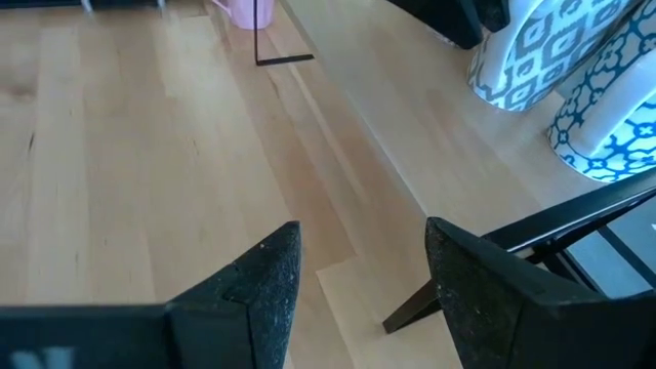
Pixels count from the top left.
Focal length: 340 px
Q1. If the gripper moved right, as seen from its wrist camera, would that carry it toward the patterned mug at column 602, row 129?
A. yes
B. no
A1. A

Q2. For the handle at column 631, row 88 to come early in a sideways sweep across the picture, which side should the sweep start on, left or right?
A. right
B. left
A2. A

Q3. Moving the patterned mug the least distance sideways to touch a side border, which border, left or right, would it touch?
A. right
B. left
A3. A

